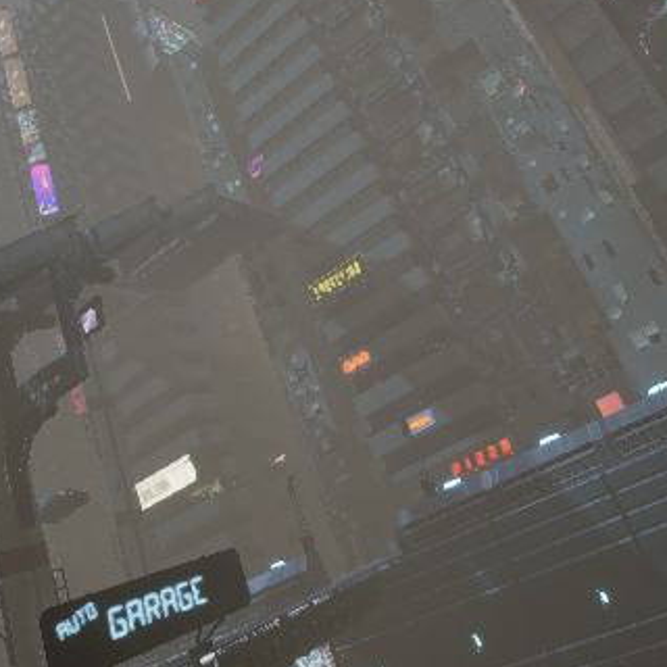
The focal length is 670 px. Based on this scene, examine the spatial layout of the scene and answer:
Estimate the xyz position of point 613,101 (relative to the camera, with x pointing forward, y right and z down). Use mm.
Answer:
(43235, 19366, -16127)

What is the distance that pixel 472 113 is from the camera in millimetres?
47643

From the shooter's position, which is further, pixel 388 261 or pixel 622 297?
pixel 388 261

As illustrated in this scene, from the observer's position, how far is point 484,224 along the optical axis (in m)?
44.8

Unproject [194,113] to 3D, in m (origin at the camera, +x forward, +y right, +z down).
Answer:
(61.58, -12.75, -20.75)

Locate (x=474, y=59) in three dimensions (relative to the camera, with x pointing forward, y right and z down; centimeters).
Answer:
(4934, 1100, -2147)

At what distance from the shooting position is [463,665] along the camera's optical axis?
109 feet

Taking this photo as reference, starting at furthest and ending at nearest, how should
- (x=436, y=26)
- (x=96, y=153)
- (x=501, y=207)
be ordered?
(x=96, y=153) → (x=436, y=26) → (x=501, y=207)

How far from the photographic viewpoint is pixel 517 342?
4495 centimetres

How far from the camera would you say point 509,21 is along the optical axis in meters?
46.1

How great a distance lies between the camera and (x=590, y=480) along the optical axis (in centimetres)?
3005

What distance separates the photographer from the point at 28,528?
33.6 m

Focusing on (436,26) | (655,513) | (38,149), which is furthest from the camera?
(38,149)

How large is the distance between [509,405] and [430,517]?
11.5 metres

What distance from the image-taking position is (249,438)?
64.5 m

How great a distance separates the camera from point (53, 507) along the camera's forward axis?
1729 inches

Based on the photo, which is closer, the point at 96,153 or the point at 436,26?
the point at 436,26

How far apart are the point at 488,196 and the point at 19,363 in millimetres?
61223

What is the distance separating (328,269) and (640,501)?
93.9 ft

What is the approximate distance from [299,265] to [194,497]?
22.4 metres

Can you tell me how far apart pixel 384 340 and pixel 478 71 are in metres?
22.0

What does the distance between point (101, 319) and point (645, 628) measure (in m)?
27.8

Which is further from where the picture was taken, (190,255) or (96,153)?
(96,153)
